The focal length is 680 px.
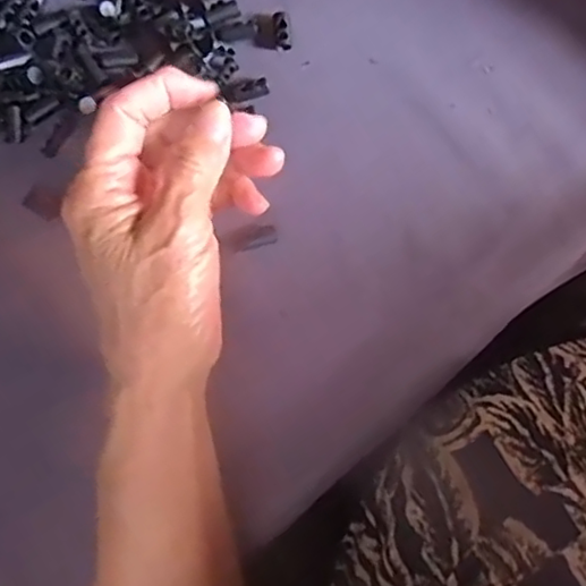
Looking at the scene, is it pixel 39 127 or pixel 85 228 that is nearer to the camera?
pixel 85 228

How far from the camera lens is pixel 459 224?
332 mm

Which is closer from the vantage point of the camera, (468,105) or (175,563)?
(175,563)

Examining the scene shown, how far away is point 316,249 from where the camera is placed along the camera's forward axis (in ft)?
1.118

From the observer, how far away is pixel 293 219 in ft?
1.119

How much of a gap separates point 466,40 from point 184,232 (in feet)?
0.598

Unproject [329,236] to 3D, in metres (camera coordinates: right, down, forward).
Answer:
(0.019, -0.029, 0.340)

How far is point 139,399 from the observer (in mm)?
280

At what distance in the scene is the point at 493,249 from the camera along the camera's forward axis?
1.077ft

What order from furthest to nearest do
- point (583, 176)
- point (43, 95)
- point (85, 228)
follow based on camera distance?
point (43, 95) > point (583, 176) > point (85, 228)

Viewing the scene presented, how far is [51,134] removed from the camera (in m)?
0.361

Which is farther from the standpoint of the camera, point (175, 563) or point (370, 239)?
point (370, 239)

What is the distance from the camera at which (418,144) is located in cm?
33.6

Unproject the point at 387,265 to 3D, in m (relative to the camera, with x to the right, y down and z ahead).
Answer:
(0.047, -0.014, 0.336)

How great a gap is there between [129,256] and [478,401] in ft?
0.602

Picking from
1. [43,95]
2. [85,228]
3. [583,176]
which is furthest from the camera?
[43,95]

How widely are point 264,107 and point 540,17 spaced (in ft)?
0.501

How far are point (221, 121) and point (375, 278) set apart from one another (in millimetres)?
108

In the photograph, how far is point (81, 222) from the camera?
0.280 meters

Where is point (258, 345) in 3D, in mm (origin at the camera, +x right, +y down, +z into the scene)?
(-15, 24, 338)

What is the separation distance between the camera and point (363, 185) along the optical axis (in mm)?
338

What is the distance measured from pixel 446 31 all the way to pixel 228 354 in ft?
0.651
